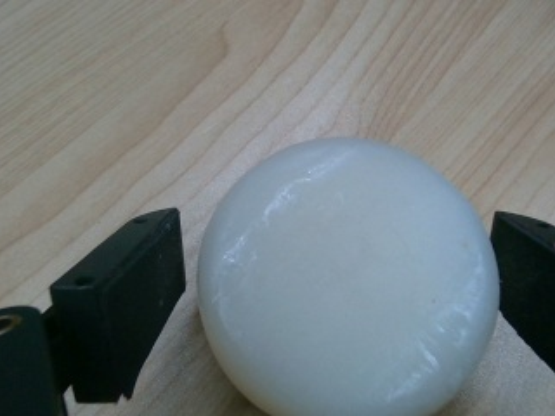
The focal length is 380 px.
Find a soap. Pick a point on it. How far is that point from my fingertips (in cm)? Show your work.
Where the fingertips would meet: pixel (328, 233), depth ≈ 11.4 cm
Soap: pixel (349, 273), depth ≈ 7.5 cm
Ahead = object depth - fingertip depth = 7.5 - 11.4 = -3.9 cm
Right of the fingertips ≈ 0.1 cm
Down from the fingertips ≈ 0.5 cm
Total distance = sqrt(ahead^2 + right^2 + down^2) = sqrt((-3.9)^2 + 0.1^2 + 0.5^2) = 3.9 cm
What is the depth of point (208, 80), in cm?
14.3
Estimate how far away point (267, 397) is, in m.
0.072
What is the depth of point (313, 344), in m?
0.071
